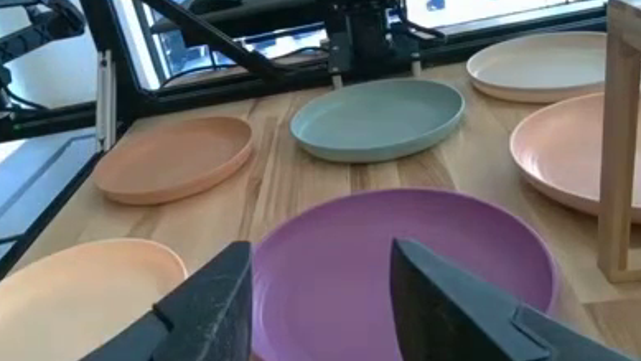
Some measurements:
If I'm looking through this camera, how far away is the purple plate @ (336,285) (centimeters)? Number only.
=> 37.8
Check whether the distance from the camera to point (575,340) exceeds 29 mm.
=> yes
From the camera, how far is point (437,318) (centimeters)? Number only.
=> 8.2
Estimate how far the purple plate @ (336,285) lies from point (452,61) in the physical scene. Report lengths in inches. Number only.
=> 18.5
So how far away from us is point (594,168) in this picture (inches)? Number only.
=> 17.9
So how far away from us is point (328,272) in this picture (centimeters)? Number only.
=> 39.2
